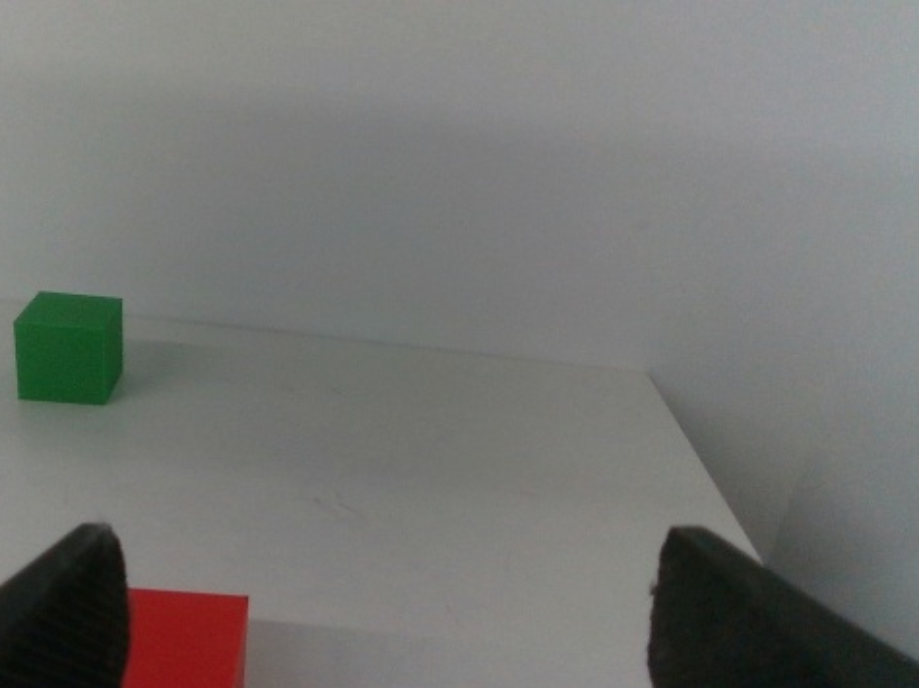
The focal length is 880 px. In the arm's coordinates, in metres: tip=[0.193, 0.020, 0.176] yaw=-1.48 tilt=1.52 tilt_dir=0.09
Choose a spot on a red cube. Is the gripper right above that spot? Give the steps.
Red cube: at (189, 642)
Spot straight below the gripper: below the picture
Offset right in the picture ≈ -0.044 m
Offset up in the picture ≈ 0.128 m
Picture right, in the arm's axes = (cos(yaw), sin(yaw)) = (cos(-1.48), sin(-1.48)) = (0.091, -0.996)
Picture up, in the arm's axes = (-sin(yaw), cos(yaw)) = (0.996, 0.091)
Move = offset right × picture right + offset up × picture up = -0.044 × (0.091, -0.996) + 0.128 × (0.996, 0.091) = (0.123, 0.055) m
New position = tip + move = (0.193, 0.020) + (0.123, 0.055) = (0.316, 0.075) m
Length of the move = √(0.123² + 0.055²) = 0.135 m
Lined up (within 0.02 m)? 0.135 ≥ 0.02, so no
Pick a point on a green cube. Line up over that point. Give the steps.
Green cube: at (70, 347)
Spot straight below the gripper: below the picture
Offset right in the picture ≈ -0.156 m
Offset up in the picture ≈ 0.379 m
Picture right, in the arm's axes = (cos(yaw), sin(yaw)) = (cos(-1.48), sin(-1.48)) = (0.091, -0.996)
Picture up, in the arm's axes = (-sin(yaw), cos(yaw)) = (0.996, 0.091)
Move = offset right × picture right + offset up × picture up = -0.156 × (0.091, -0.996) + 0.379 × (0.996, 0.091) = (0.363, 0.190) m
New position = tip + move = (0.193, 0.020) + (0.363, 0.190) = (0.556, 0.210) m
Length of the move = √(0.363² + 0.190²) = 0.410 m
Lined up before the move (within 0.02 m)? 0.410 ≥ 0.02, so no
